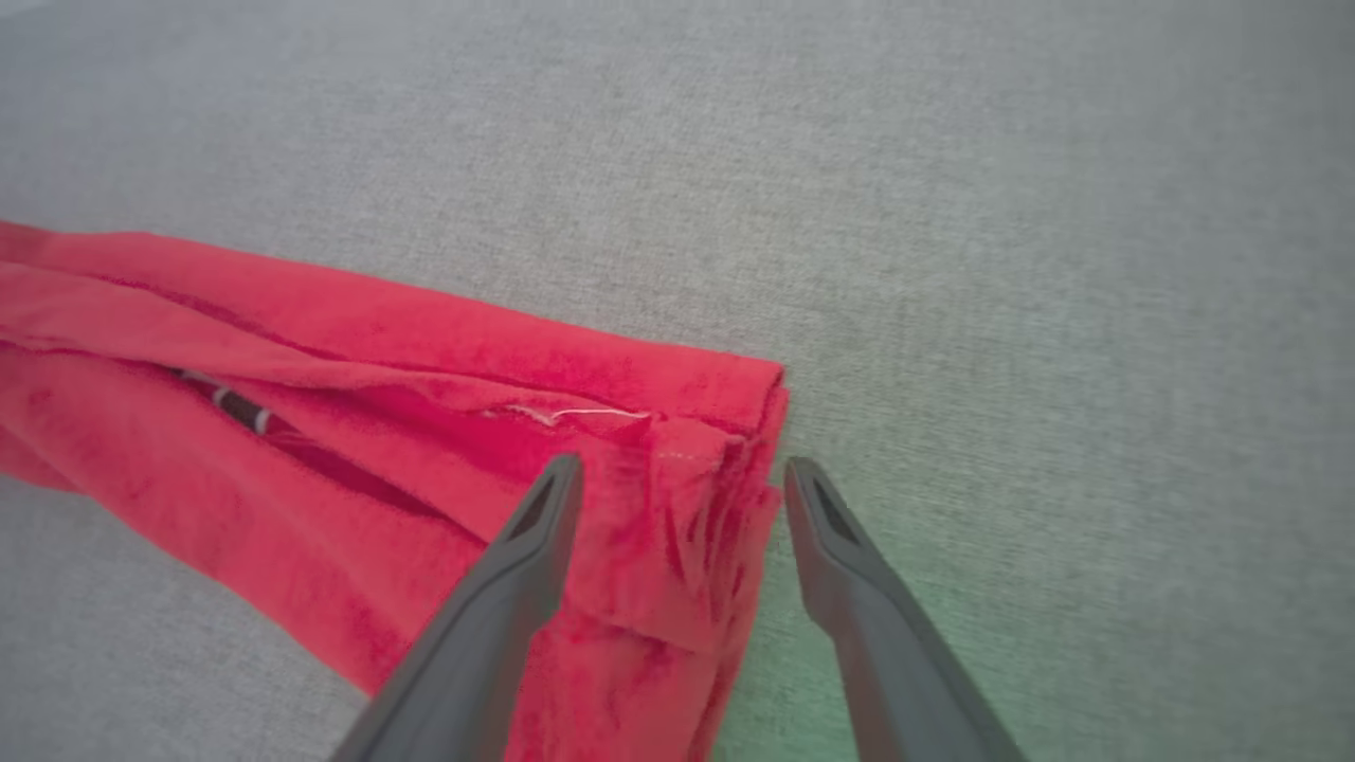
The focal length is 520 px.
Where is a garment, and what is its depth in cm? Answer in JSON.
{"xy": [317, 348], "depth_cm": 15.5}
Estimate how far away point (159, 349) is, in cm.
15.3
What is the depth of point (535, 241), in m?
0.174
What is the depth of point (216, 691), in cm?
14.4
